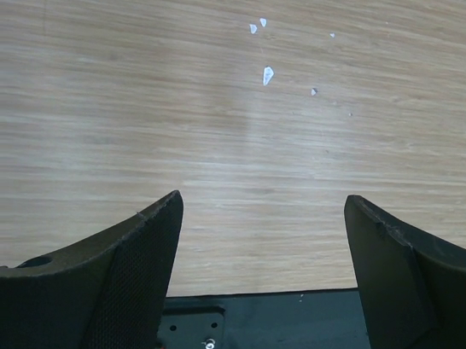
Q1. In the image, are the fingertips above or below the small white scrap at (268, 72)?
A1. Below

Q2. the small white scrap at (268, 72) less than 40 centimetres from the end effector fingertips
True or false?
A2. True

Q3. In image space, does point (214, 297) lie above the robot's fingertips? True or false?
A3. False

